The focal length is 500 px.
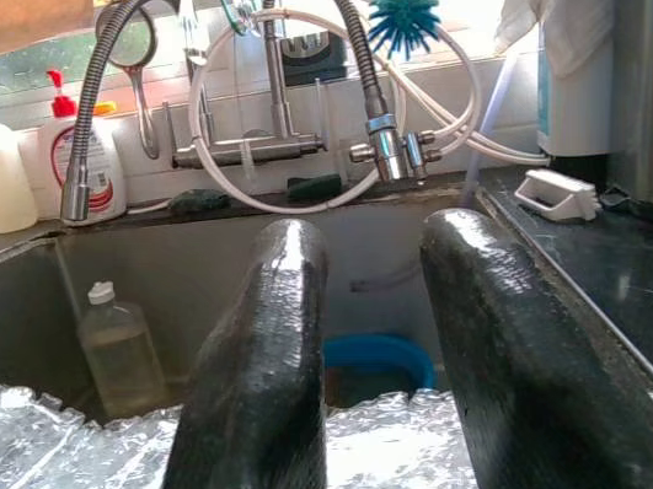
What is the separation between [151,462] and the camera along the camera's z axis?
0.153 metres

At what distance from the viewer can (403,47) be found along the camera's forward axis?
38.9 cm

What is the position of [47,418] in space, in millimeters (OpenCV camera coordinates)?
(-100, 63, 171)

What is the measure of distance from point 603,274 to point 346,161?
0.347 meters

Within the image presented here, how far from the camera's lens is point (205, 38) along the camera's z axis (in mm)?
547

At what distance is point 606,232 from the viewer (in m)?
0.325

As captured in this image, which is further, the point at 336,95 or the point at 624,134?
the point at 336,95

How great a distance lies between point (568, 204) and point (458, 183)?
191 millimetres

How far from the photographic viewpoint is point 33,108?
0.723 meters

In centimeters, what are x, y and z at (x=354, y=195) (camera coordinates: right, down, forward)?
(3.1, -5.5, 54.1)

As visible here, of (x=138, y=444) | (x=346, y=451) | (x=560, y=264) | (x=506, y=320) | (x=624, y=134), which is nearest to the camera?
(x=506, y=320)

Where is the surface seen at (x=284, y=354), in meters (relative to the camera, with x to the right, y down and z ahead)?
(-0.005, 0.013, 0.059)

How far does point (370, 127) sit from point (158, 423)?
0.280 m

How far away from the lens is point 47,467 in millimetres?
154

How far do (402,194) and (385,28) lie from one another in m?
0.200

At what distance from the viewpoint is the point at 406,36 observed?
38.3 cm

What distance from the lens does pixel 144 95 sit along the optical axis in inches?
24.31

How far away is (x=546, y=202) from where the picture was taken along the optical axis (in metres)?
0.389

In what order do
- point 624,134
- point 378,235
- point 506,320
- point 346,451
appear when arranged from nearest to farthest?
point 506,320, point 346,451, point 624,134, point 378,235

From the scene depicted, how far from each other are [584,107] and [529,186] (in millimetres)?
79

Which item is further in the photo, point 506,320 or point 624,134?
point 624,134

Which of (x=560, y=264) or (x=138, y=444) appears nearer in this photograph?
(x=138, y=444)
